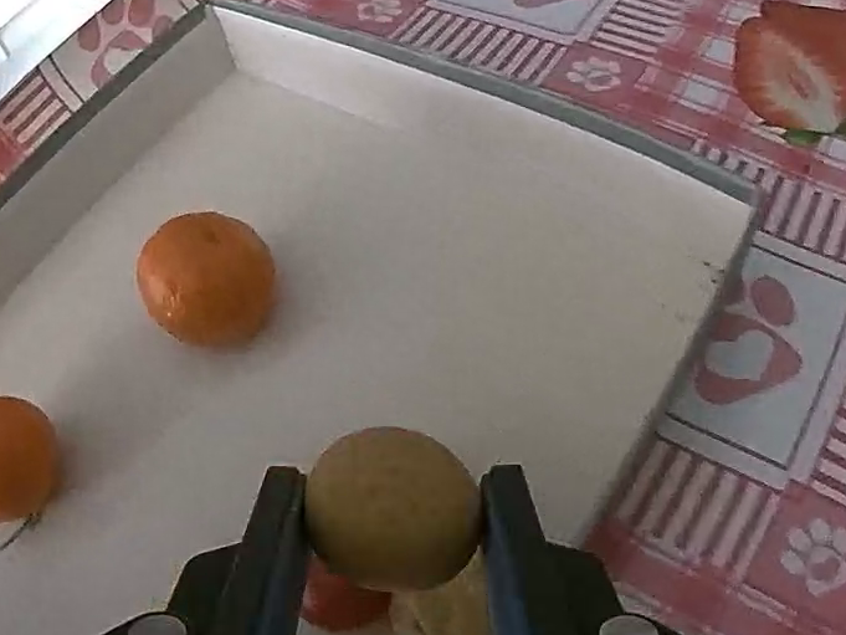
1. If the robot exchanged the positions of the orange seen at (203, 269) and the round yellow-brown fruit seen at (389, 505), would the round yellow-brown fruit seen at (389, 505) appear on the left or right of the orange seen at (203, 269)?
Left.
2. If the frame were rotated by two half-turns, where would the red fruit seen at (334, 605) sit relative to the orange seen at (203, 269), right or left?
Right.
